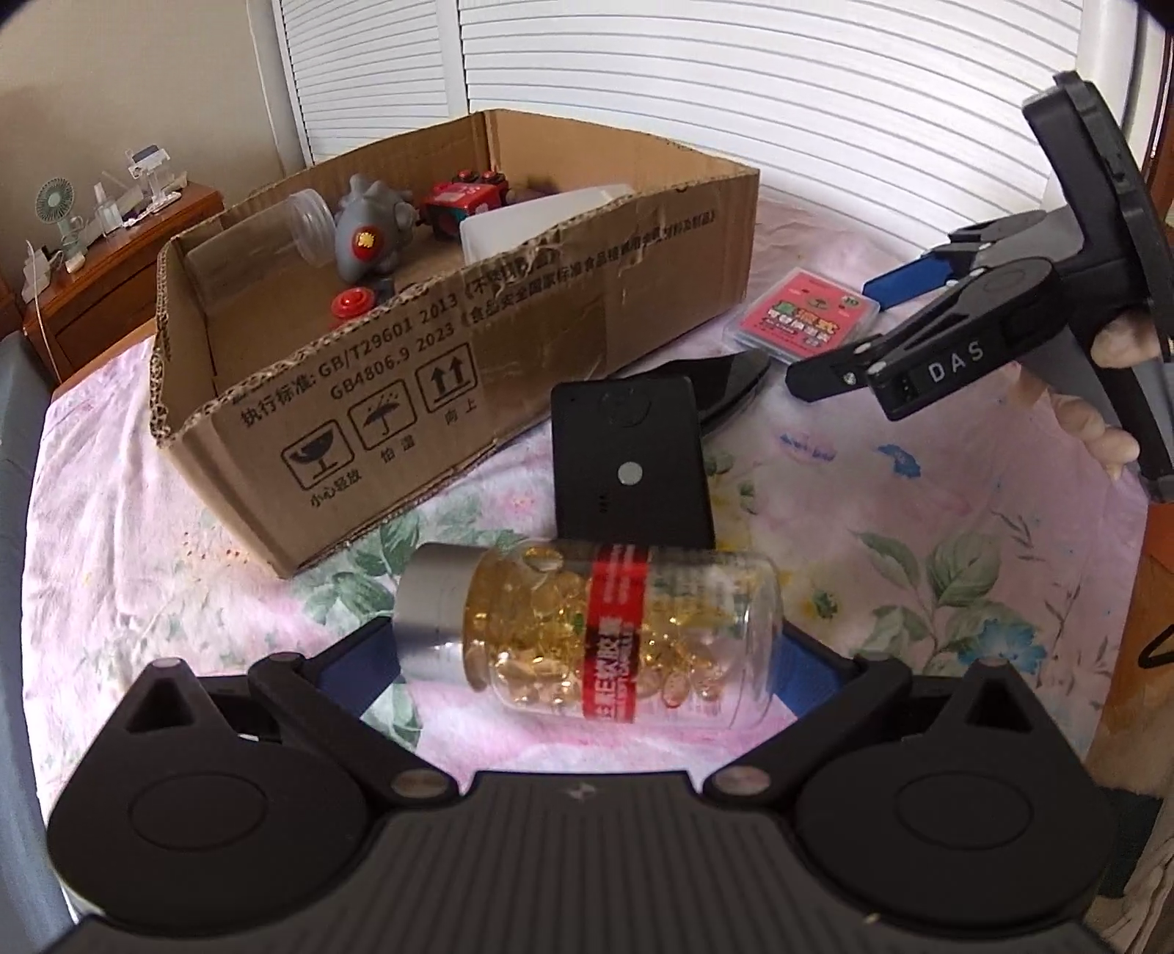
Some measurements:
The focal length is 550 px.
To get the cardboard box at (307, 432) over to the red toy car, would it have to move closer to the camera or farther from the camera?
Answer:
farther
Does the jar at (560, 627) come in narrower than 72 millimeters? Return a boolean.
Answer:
true
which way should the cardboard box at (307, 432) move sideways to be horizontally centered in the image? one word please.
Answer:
right
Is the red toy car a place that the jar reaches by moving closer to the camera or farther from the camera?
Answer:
farther
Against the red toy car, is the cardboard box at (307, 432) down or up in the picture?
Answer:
down
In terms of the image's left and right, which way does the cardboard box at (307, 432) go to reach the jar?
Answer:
right
